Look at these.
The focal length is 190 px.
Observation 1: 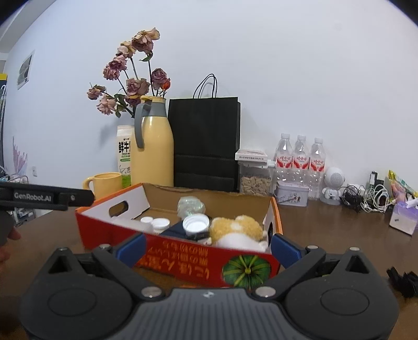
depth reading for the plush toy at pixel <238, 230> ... 29.3 centimeters.
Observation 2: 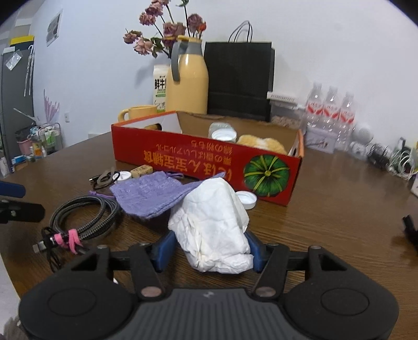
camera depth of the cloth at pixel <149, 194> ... 23.7 centimeters.
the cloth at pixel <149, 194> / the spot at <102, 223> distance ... 7.9 centimeters.
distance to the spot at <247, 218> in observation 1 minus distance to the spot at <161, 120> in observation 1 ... -20.5 centimeters.
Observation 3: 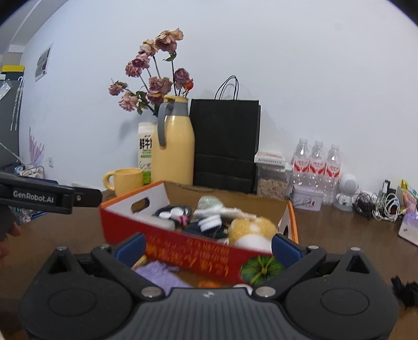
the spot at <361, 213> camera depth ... 54.4 centimeters.
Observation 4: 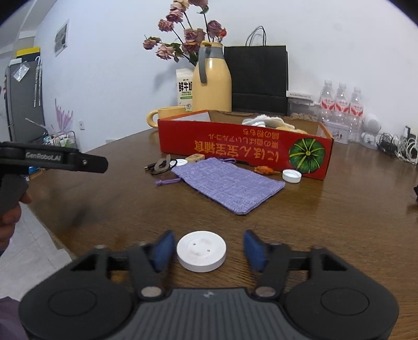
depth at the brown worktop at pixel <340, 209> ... 20.8 centimeters.
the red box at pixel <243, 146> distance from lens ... 31.6 centimeters.
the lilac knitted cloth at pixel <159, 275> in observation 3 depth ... 25.4 centimeters.
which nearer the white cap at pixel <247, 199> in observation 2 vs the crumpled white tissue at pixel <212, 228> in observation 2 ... The crumpled white tissue.
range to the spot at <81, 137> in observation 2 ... 126.8 centimeters.
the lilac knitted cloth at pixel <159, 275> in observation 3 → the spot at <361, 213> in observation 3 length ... 69.1 centimeters.
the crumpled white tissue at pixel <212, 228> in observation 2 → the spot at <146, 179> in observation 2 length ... 17.5 centimeters.
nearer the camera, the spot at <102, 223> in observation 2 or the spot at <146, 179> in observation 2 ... The spot at <102, 223> in observation 2.
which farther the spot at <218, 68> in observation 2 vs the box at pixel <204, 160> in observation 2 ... The spot at <218, 68> in observation 2.
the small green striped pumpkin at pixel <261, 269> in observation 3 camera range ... 23.1 centimeters.
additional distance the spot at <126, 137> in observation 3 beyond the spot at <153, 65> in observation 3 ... 14.4 centimeters.
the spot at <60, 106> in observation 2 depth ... 126.0 centimeters.
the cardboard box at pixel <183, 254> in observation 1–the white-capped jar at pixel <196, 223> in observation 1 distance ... 7.2 centimeters.
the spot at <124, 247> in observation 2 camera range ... 16.9 centimeters.
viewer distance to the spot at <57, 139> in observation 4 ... 131.6 centimeters.
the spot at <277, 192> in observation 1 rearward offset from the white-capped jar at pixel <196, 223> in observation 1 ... 29.9 centimeters.
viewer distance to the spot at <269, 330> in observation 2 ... 3.9 centimeters.
